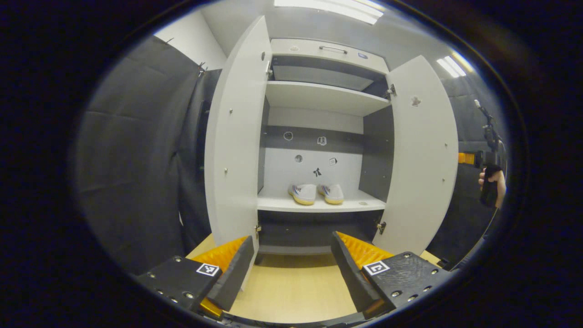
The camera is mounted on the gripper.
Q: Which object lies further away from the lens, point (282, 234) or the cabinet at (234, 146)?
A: point (282, 234)
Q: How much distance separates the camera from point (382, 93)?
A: 46.0 cm
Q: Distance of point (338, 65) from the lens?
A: 41.7 cm
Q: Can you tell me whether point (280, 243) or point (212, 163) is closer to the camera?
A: point (212, 163)
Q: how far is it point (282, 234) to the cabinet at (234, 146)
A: 62.2 cm
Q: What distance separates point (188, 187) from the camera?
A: 91.2 cm
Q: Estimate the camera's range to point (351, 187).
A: 72.9 cm
